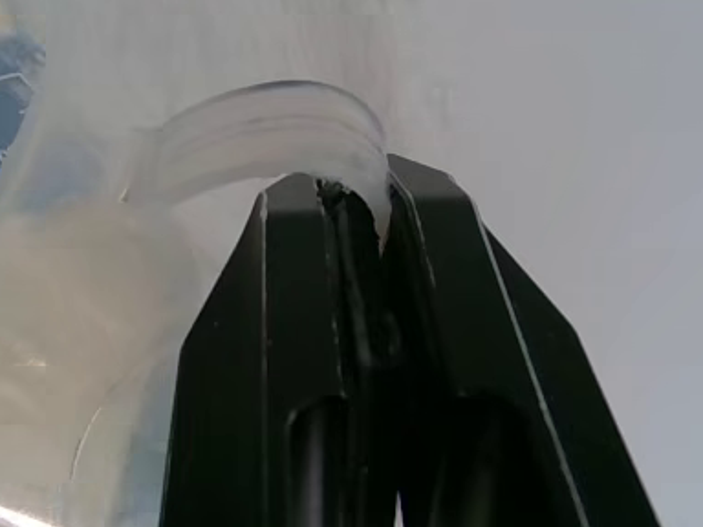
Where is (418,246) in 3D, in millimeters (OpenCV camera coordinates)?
(6, -2, 69)

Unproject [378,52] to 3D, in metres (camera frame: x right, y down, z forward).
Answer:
(0.021, -0.173, 0.583)

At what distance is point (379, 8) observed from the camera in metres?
0.564

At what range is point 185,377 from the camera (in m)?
0.062

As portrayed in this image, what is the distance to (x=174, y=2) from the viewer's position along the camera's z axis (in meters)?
0.544

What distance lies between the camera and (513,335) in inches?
2.57

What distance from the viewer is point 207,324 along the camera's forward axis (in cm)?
6.4

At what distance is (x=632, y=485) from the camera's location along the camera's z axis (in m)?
0.067

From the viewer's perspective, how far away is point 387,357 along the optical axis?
0.217 feet

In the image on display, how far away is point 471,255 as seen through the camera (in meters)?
0.069

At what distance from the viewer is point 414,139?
2.059 feet
